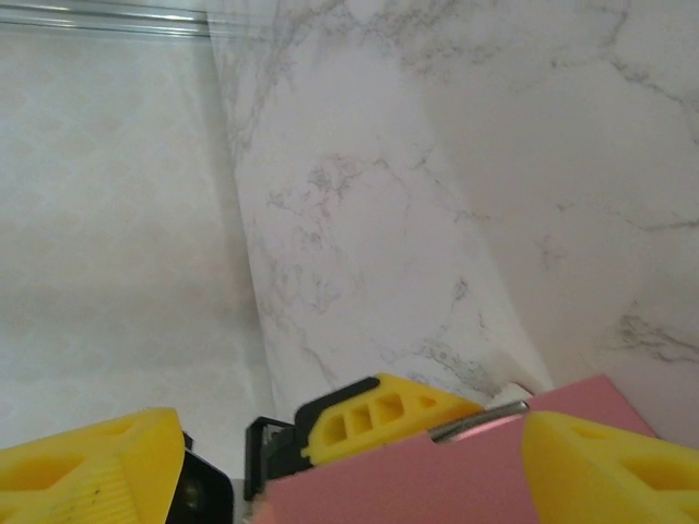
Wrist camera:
How far apart, point to point, are the surface at [163, 371] and the surface at [287, 24]?
Answer:
The real-world distance between the surface at [163, 371] and the surface at [287, 24] is approximately 50.5 cm.
How far apart, point to point, are the surface at [604, 292] and the surface at [131, 354]?
Answer:
The real-world distance between the surface at [604, 292] and the surface at [131, 354] is approximately 62.9 cm.
How far apart, point to point, are the surface at [668, 250] and the surface at [629, 40]?
Answer:
The real-world distance between the surface at [668, 250] and the surface at [629, 40] is approximately 6.5 cm.
The surface at [668, 250]: more than 9 cm from the lens or not? Write 1 for yes and 0 for no.
Answer:
1
Could you estimate how far the surface at [604, 292] is from the camera?
Answer:
Seen from the camera, the surface at [604, 292] lies at a depth of 15.0 cm.
Quick one: depth of the surface at [287, 24]?
Answer:
The camera is separated from the surface at [287, 24] by 36.3 cm.
Is the surface at [629, 40] in front of the surface at [131, 354], as seen from the camera? Write 1 for yes and 0 for no.
Answer:
1
